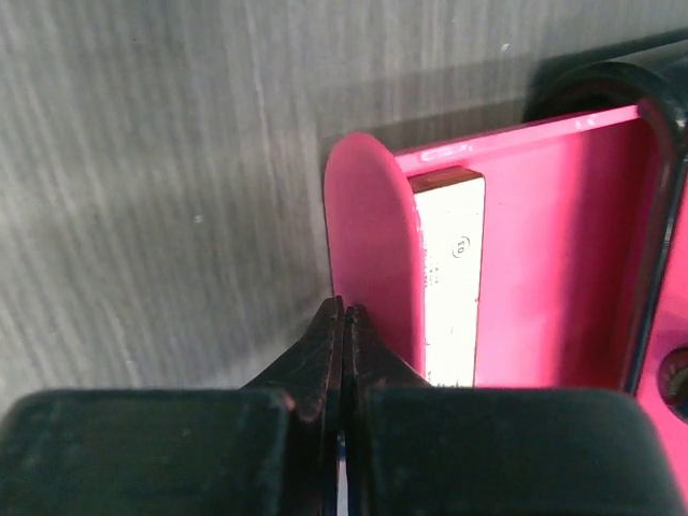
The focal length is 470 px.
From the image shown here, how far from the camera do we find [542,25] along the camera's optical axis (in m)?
0.185

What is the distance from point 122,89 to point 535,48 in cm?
15.9

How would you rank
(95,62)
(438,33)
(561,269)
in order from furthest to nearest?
1. (561,269)
2. (438,33)
3. (95,62)

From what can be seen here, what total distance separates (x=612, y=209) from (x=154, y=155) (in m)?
0.202

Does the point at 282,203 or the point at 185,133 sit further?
the point at 282,203

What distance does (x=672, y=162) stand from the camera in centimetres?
15.0

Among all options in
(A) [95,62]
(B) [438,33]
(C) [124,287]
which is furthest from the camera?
(B) [438,33]

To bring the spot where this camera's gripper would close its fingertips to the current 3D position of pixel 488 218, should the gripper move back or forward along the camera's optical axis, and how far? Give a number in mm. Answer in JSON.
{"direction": "forward", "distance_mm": 37}

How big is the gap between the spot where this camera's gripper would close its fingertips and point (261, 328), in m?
0.029

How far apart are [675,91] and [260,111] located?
135 millimetres

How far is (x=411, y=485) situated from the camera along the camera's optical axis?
0.031m

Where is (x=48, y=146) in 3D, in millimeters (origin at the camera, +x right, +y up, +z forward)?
(-67, 25, 106)

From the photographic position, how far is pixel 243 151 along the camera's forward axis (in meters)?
0.133

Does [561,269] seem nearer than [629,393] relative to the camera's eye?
No

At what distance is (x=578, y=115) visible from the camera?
0.148 metres

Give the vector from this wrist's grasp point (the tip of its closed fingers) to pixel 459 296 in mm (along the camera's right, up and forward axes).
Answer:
(42, 3, 18)

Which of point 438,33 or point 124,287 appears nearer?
point 124,287

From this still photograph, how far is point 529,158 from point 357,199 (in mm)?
91

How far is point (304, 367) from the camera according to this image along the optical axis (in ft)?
0.294

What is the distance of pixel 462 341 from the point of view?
17.7 cm

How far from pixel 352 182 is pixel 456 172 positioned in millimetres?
39

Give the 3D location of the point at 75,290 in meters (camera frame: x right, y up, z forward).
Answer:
(-0.068, -0.008, 0.119)

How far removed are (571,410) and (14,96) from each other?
118 millimetres

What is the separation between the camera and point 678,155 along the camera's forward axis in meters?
0.148

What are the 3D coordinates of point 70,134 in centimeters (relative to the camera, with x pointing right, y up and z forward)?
(-6.3, 2.8, 10.8)

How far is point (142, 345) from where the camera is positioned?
0.134 m

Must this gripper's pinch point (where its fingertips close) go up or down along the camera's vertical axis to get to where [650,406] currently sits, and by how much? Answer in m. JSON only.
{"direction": "down", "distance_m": 0.043}
